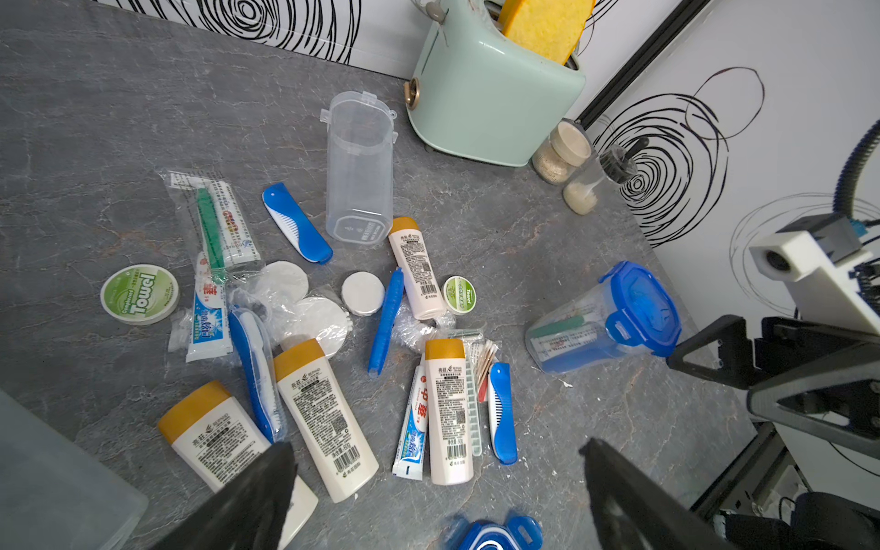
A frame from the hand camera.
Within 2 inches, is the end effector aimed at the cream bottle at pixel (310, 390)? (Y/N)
N

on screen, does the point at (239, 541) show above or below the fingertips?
below

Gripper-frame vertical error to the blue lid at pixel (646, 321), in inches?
2.9 down

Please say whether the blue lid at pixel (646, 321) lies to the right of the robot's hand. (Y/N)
Y

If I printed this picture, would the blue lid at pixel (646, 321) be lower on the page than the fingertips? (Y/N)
N

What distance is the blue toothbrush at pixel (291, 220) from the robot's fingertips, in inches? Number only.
11.7

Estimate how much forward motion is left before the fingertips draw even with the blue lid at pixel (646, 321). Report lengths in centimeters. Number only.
17.4

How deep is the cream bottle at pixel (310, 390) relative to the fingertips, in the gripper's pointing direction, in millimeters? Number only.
123

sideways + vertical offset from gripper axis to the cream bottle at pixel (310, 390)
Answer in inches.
4.1 left; 4.0 down

